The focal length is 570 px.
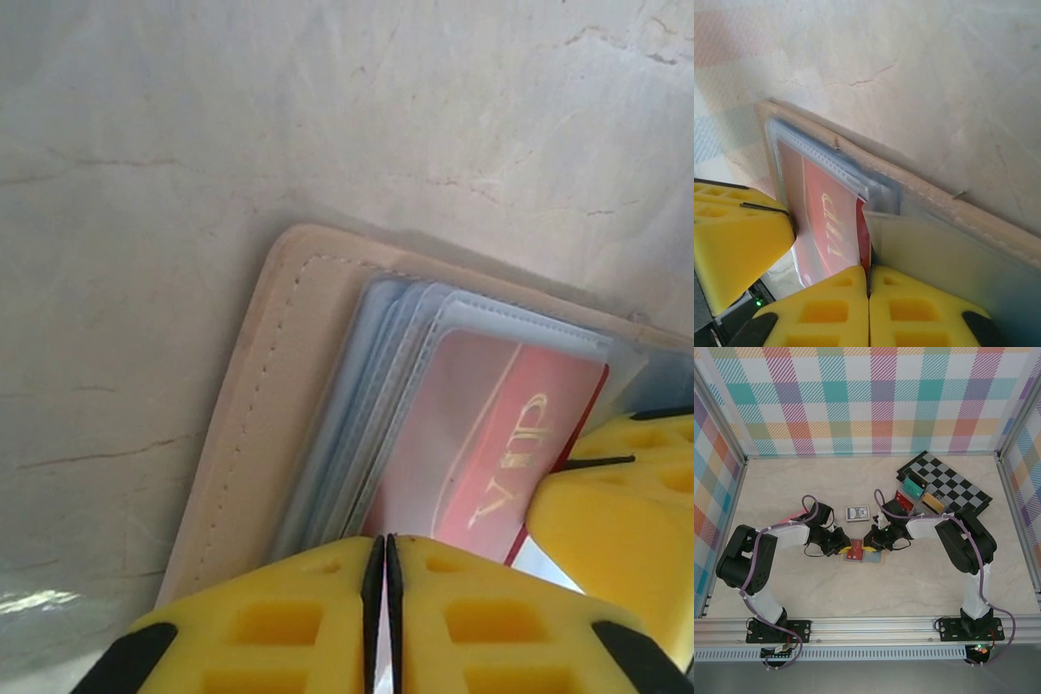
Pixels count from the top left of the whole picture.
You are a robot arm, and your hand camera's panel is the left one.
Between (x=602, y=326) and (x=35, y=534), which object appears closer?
(x=35, y=534)

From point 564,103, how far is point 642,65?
2.0cm

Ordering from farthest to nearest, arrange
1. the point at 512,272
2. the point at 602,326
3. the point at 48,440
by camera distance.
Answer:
the point at 602,326
the point at 512,272
the point at 48,440

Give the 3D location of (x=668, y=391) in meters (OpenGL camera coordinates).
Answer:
(0.099, -0.014, -0.168)

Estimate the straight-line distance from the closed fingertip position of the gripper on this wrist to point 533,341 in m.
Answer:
0.045

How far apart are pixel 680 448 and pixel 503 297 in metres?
0.059

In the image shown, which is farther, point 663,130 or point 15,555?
point 663,130

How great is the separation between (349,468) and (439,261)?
3.4 centimetres

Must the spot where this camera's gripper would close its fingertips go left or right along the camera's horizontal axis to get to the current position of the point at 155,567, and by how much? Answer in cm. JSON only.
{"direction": "left", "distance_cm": 3.3}

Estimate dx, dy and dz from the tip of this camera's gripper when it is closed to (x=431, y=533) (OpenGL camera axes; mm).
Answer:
(10, 2, -10)

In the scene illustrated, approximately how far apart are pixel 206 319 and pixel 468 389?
4.4cm

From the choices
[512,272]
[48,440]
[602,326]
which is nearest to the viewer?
[48,440]

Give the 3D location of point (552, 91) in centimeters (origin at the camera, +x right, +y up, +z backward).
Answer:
(3.1, 3.9, -8.4)

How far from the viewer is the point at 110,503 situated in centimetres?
7.3

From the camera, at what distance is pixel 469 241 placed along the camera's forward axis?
0.290 ft

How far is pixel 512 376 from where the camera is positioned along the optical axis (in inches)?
3.83

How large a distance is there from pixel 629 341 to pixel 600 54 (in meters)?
0.074

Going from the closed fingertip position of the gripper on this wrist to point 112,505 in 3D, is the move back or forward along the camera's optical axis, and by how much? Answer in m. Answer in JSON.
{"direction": "back", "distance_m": 0.020}

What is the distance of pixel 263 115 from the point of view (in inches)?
2.41

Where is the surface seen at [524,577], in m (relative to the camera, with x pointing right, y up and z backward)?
(0.023, -0.030, -0.071)

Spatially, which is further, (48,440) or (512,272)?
(512,272)

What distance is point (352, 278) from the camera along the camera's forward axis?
7.6 centimetres

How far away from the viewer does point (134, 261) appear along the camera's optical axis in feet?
0.199

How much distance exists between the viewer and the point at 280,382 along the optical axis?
0.251 ft

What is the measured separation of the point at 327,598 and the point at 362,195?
0.164 feet

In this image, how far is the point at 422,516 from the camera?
3.89 inches

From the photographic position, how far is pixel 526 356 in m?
0.098
